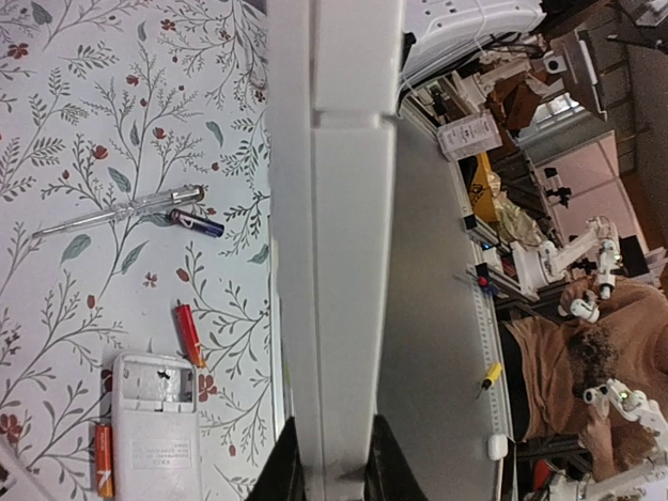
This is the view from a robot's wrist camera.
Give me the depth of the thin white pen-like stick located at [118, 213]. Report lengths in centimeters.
It's roughly 21.5 centimeters from the lens.
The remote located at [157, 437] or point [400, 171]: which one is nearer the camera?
It looks like the remote located at [157, 437] is nearer.
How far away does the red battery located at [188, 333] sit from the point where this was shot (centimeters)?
Around 22.4 centimeters.
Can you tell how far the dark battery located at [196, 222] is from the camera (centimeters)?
It's roughly 25.7 centimeters from the lens.
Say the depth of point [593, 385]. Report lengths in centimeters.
Roughly 73.4 centimeters from the viewpoint.
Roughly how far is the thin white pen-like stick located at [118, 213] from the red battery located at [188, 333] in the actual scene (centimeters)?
Around 9.4 centimeters.
